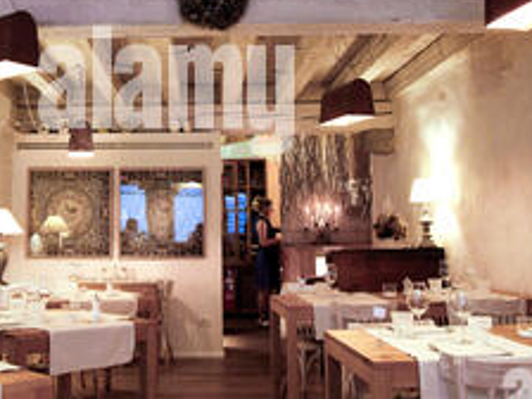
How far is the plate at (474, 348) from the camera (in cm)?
335.1
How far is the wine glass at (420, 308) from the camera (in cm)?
413.1
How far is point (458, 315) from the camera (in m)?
3.938
